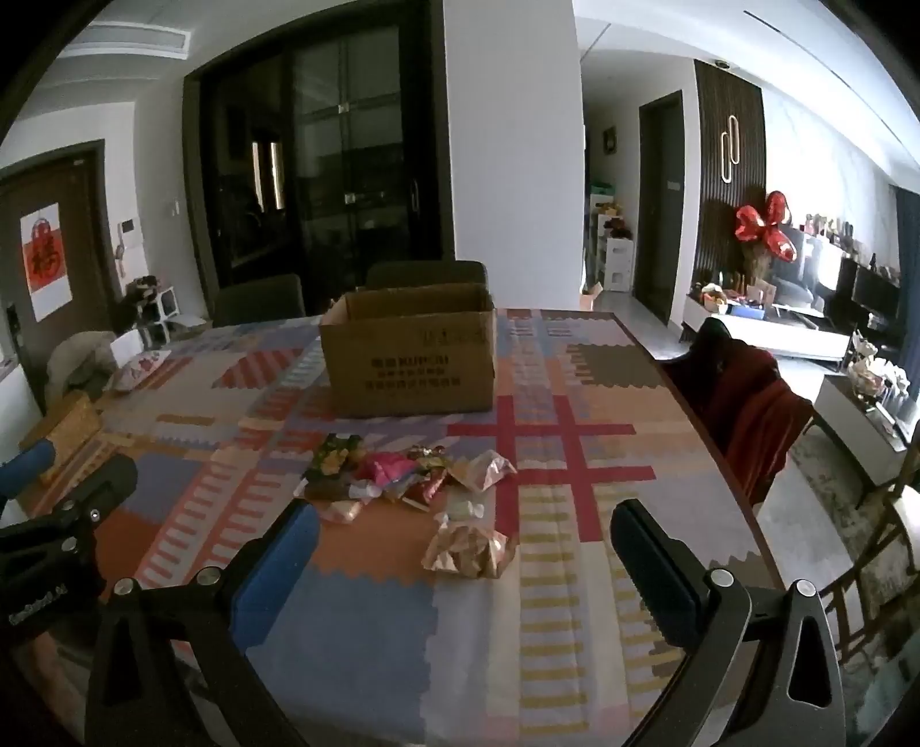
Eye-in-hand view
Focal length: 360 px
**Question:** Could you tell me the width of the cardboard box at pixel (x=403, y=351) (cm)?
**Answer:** 22.8 cm

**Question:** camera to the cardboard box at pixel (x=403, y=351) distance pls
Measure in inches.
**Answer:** 17.9 in

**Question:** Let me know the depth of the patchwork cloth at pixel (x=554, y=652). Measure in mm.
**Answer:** 228 mm

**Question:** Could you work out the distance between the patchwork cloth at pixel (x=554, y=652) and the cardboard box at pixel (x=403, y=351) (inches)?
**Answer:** 15.0 in

